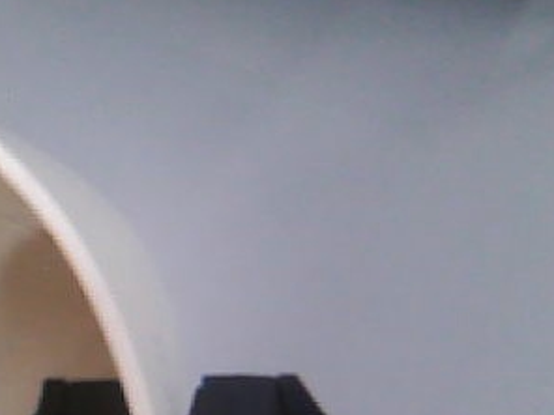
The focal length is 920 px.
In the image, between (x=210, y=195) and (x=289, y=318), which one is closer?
(x=289, y=318)

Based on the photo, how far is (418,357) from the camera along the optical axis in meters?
1.231

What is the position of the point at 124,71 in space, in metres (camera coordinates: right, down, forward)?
(-0.268, -0.241, 1.614)

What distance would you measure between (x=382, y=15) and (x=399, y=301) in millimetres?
634

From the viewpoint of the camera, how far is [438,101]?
155.1 cm

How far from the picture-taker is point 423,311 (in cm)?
127.9

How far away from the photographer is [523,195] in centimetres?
141.6

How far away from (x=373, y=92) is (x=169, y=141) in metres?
0.351

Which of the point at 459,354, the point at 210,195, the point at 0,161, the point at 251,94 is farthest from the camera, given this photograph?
the point at 251,94

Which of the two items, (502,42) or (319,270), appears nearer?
(319,270)

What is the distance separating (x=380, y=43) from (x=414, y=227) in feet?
1.385

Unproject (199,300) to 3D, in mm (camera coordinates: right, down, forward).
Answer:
(-108, 129, 1287)

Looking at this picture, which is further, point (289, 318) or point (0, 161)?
point (289, 318)

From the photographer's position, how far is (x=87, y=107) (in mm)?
1553

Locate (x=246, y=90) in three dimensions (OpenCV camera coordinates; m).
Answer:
(-0.053, -0.200, 1.577)

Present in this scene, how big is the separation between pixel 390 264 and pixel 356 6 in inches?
23.54

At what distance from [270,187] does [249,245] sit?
0.118 m

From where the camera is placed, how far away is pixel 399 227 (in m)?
1.374

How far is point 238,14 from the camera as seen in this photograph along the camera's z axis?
1.718 m

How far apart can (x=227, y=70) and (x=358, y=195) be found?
363mm

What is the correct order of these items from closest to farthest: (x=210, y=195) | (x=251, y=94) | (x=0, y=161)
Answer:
(x=0, y=161)
(x=210, y=195)
(x=251, y=94)

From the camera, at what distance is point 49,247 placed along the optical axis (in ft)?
0.627

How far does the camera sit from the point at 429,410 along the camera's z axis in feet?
3.874
